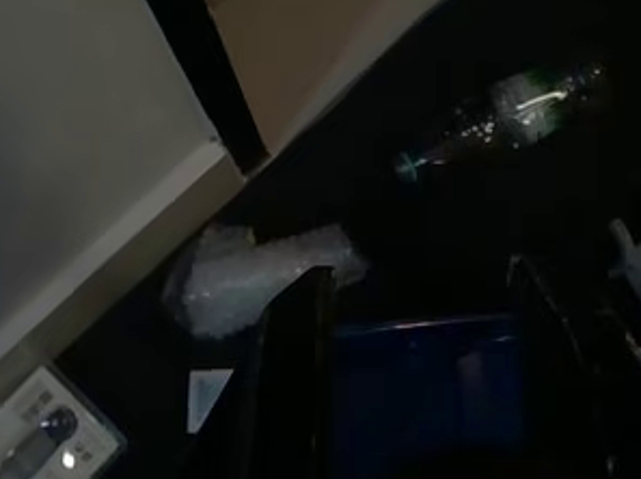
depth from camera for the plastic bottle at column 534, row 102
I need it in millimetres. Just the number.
697
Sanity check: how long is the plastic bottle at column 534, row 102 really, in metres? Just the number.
0.185
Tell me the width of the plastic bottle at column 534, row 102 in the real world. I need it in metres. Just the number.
0.053
